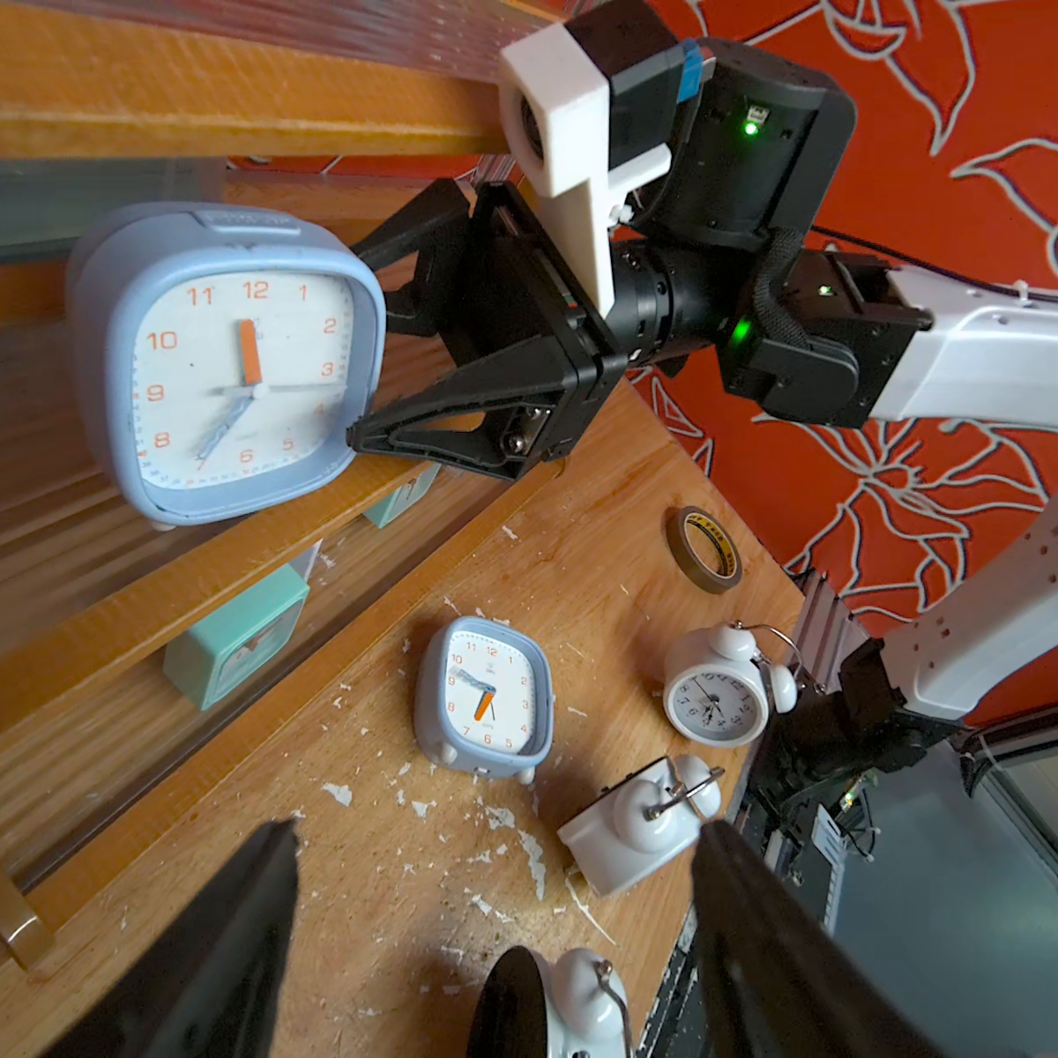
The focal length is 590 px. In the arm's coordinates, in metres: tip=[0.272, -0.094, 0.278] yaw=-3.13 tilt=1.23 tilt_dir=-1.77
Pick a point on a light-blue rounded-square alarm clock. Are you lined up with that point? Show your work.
Light-blue rounded-square alarm clock: at (223, 302)
Spot straight below the gripper: (188, 974)
Offset right in the picture ≈ -0.071 m, ignoring height (the point only appears right of the landing spot because of the viewpoint)
Offset up in the picture ≈ 0.131 m
Picture right, in the arm's axes = (cos(yaw), sin(yaw)) = (cos(-3.13), sin(-3.13)) = (-1.000, -0.012)
Picture up, in the arm's axes = (-sin(yaw), cos(yaw)) = (0.012, -1.000)
Move = offset right · picture right + offset up · picture up = -0.071 · (-1.000, -0.012) + 0.131 · (0.012, -1.000) = (0.073, -0.130) m
Target = tip + move = (0.272, -0.094) + (0.073, -0.130) = (0.345, -0.224) m
Length of the move = √(0.073² + (-0.130)²) = 0.149 m
Lined up (within 0.02 m)? 0.149 ≥ 0.02, so no
